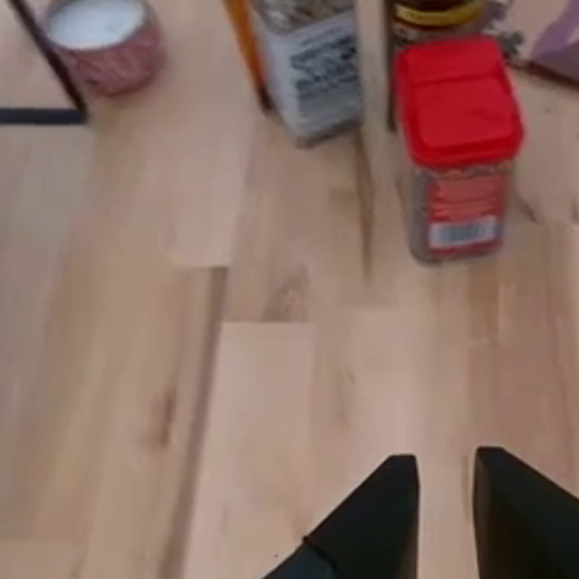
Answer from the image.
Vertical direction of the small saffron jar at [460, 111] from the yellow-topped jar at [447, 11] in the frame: down
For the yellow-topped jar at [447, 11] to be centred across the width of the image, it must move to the left.
